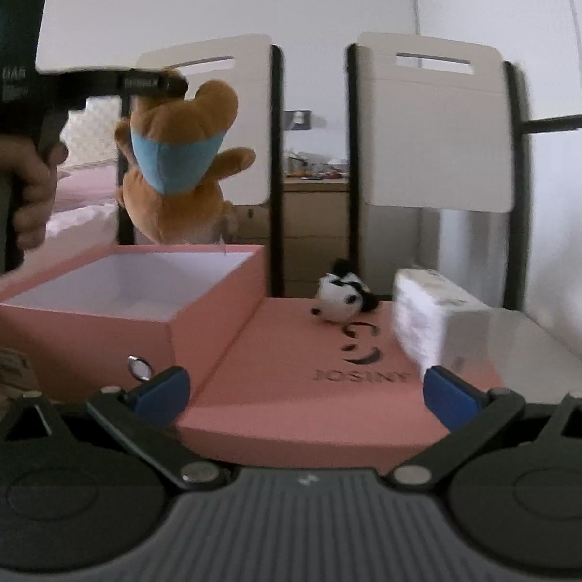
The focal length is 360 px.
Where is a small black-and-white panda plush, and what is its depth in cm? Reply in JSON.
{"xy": [343, 298], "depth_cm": 46.0}
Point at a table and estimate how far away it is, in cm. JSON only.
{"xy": [557, 354], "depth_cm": 43.4}
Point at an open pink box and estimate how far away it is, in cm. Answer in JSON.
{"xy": [219, 310], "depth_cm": 39.2}
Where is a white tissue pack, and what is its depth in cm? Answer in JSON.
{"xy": [437, 315], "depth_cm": 30.2}
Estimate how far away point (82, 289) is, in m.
0.534
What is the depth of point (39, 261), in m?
0.455
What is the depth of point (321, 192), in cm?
106.9
